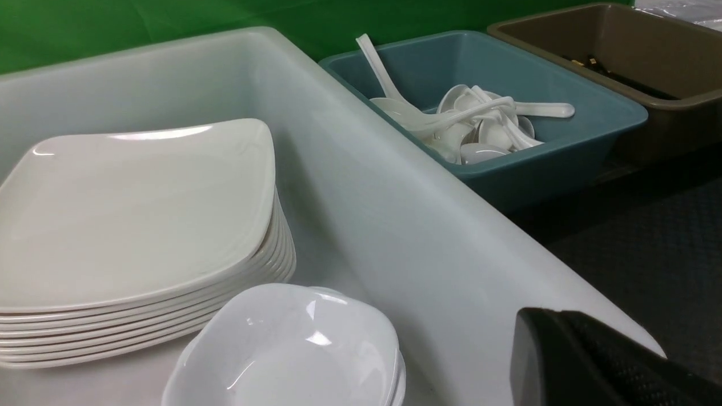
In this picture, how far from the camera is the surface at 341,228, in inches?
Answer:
About 17.5 inches
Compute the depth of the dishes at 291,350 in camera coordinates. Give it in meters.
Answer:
About 0.344 meters
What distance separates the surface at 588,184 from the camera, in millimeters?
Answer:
About 525 millimeters
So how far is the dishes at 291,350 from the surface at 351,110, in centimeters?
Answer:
About 17.7 centimeters
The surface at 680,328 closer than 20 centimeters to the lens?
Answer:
Nope
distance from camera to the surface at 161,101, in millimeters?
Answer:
About 542 millimeters
